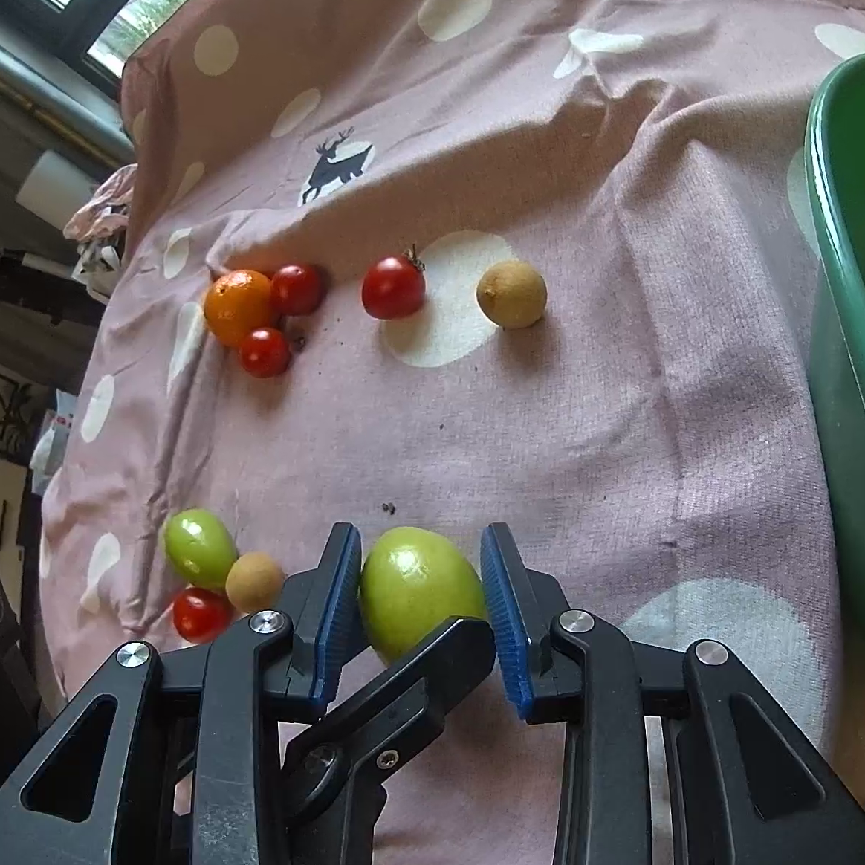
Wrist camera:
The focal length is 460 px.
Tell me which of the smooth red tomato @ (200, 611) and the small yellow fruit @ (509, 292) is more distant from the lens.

The smooth red tomato sits farther back.

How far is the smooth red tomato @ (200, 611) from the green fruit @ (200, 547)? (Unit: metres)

Estimated: 0.03 m.

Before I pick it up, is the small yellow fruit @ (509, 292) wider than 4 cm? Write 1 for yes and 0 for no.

0

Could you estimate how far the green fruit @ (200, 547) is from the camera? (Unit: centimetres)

The green fruit @ (200, 547) sits about 18 cm away.

